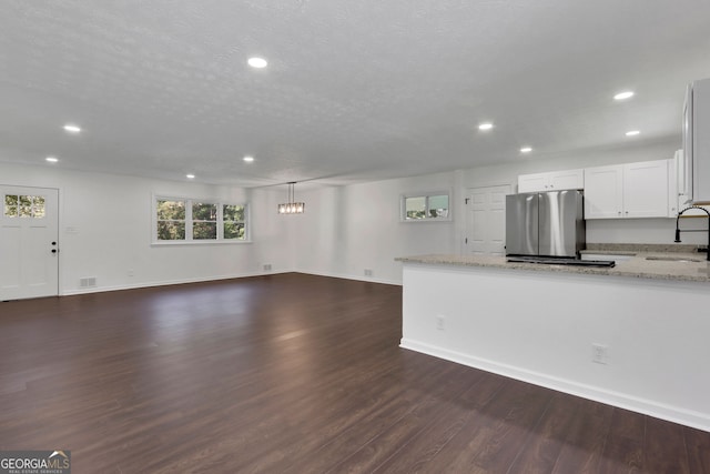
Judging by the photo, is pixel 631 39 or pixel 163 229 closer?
pixel 631 39

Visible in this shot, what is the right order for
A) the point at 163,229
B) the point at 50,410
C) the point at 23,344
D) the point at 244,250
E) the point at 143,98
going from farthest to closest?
the point at 244,250
the point at 163,229
the point at 23,344
the point at 143,98
the point at 50,410

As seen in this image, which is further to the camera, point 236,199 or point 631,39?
point 236,199

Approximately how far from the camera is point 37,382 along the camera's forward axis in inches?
110

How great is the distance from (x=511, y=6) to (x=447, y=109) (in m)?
1.57

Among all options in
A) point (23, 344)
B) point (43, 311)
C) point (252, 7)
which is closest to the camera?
point (252, 7)

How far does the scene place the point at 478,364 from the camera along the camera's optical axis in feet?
10.3

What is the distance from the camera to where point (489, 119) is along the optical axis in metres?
3.75

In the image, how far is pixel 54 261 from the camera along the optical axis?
6551mm

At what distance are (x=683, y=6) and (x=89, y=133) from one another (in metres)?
5.55

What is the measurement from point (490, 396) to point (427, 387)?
0.47m

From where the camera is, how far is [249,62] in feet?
8.21

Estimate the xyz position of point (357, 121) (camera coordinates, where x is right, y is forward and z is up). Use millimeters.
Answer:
(31, 3822, 1279)

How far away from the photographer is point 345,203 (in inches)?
361

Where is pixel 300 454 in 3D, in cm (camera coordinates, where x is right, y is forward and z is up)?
(-30, 191, -120)

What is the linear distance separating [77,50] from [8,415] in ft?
8.13

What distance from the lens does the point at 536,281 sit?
2.88 m

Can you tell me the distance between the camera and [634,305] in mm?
2451

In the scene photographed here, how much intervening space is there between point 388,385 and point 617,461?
4.78ft

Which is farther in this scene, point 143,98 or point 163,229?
point 163,229

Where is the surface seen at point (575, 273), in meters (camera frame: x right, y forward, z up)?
(1.70, 2.67, -0.28)

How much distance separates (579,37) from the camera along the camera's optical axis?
218 centimetres

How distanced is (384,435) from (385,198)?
6.57 m
